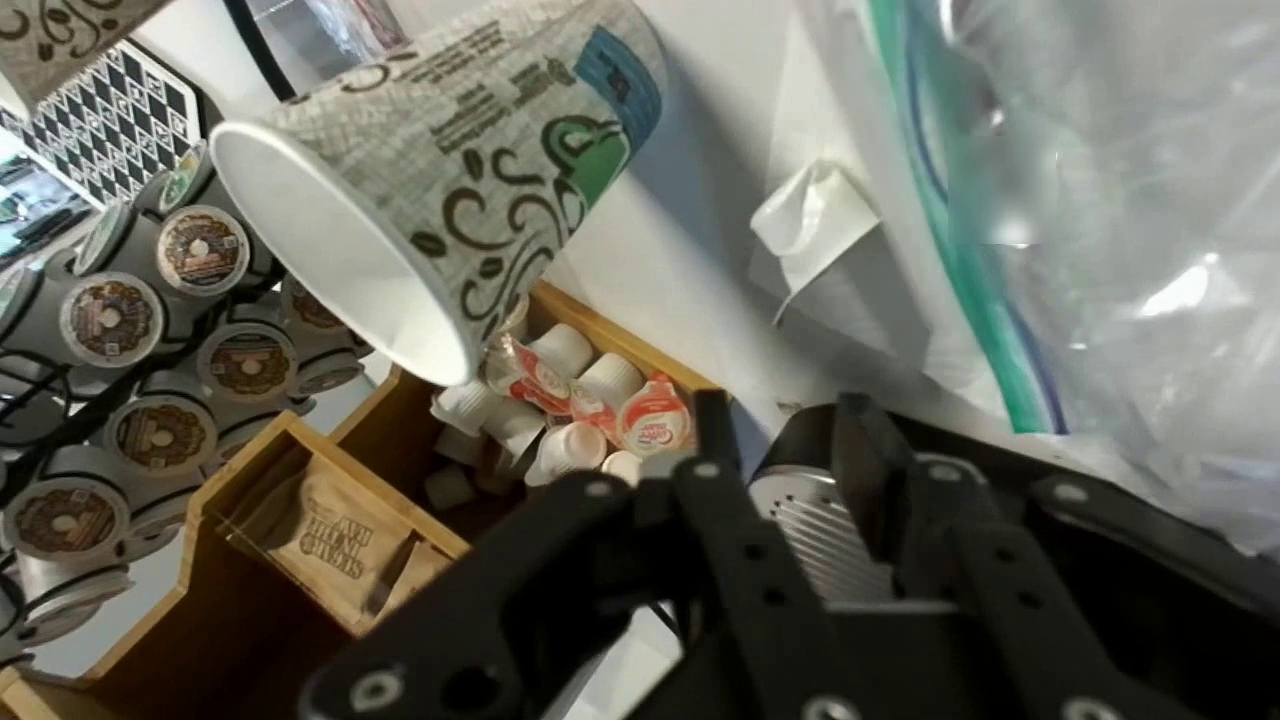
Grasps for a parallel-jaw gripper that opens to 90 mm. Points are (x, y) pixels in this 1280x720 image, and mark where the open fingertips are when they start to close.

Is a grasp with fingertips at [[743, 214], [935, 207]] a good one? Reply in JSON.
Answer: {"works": false, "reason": "blocked"}

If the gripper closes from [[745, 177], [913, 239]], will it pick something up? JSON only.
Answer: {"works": true}

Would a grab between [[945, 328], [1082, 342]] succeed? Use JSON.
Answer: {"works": true}

